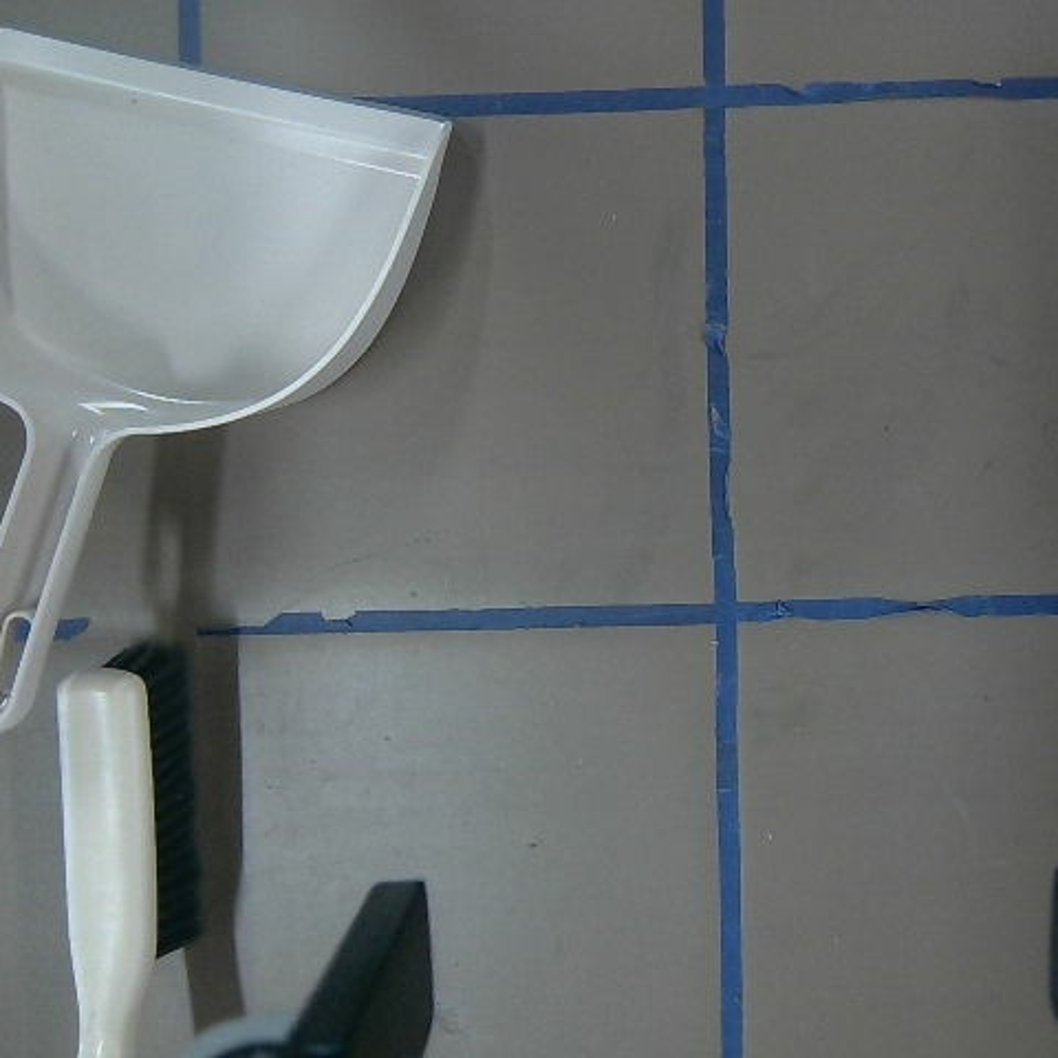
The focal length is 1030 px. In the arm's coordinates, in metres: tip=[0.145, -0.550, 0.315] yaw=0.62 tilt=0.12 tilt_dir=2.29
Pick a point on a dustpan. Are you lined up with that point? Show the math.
Dustpan: at (192, 245)
Going straight down, the gripper lands at: (694, 658)
Gap right in the image ≈ -0.228 m
Gap up in the image ≈ 0.196 m
Image right, in the arm's axes = (cos(yaw), sin(yaw)) = (cos(0.62), sin(0.62)) = (0.814, 0.581)
Image up, in the arm's axes = (-sin(yaw), cos(yaw)) = (-0.581, 0.814)
Move = gap right × image right + gap up × image up = -0.228 × (0.814, 0.581) + 0.196 × (-0.581, 0.814) = (-0.299, 0.027) m
Target = tip + move = (0.145, -0.550) + (-0.299, 0.027) = (-0.154, -0.523) m
Distance to move = √((-0.299)² + 0.027²) = 0.300 m
Lined up (within 0.02 m)? 0.300 ≥ 0.02, so no
